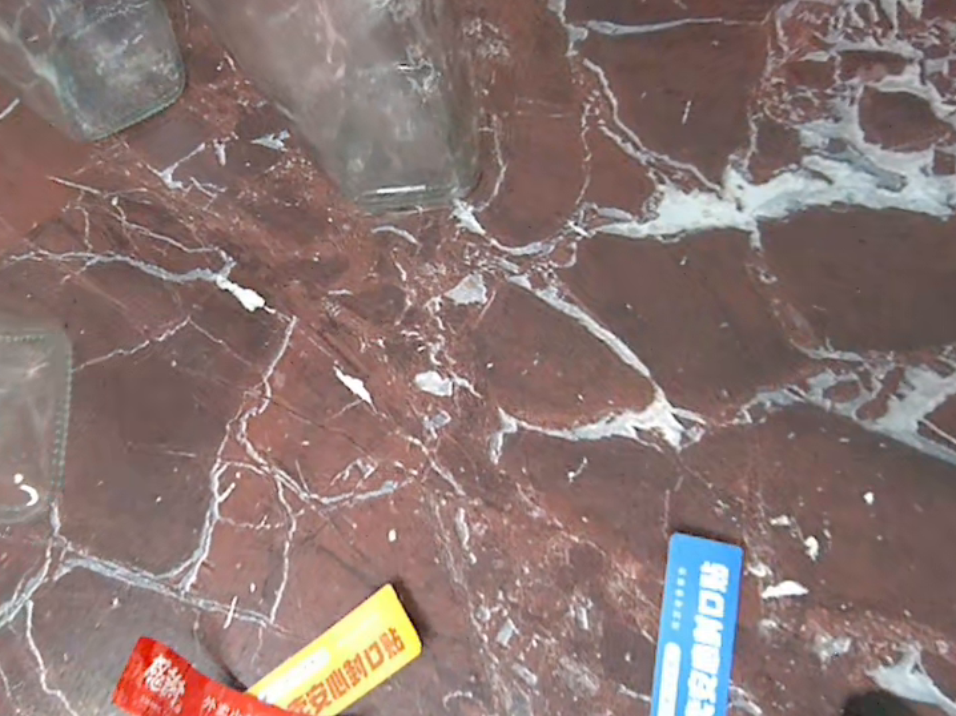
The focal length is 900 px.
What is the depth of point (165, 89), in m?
0.355
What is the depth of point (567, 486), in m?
0.285
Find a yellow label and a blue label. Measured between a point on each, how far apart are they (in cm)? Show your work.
Yellow label: pixel (374, 642), depth ≈ 28.2 cm
Blue label: pixel (703, 575), depth ≈ 26.7 cm
Gap across the image ≈ 10.1 cm
Depth gap = 28.2 - 26.7 = 1.5 cm
Distance = sqrt(gap across the image^2 + depth gap^2) = sqrt(10.1^2 + 1.5^2) = 10.2 cm
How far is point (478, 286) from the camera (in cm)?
30.9
